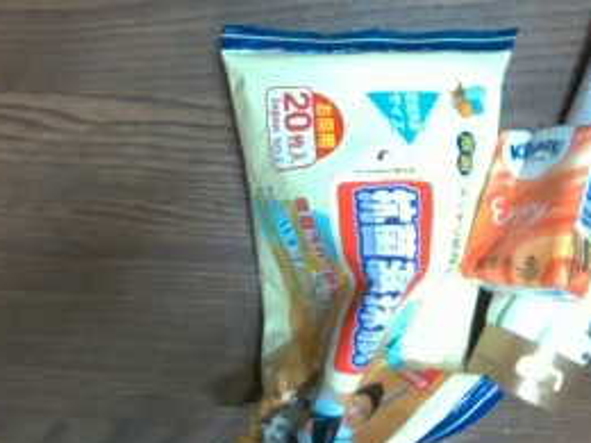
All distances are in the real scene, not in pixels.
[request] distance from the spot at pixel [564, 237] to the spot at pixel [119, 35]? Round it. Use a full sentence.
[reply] Between the spot at pixel [564, 237] and the spot at pixel [119, 35], the distance is 23 cm.
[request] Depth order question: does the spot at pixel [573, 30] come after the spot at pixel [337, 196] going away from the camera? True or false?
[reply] True.
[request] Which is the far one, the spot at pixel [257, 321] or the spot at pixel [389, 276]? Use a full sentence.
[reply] Checking the spot at pixel [257, 321] against the spot at pixel [389, 276], the farther from the camera turns out to be the spot at pixel [257, 321].
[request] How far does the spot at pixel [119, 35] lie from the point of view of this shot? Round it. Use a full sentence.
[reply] The spot at pixel [119, 35] lies at roughly 36 cm from the camera.
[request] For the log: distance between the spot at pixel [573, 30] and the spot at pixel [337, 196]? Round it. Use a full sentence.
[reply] The actual distance between the spot at pixel [573, 30] and the spot at pixel [337, 196] is close to 15 cm.
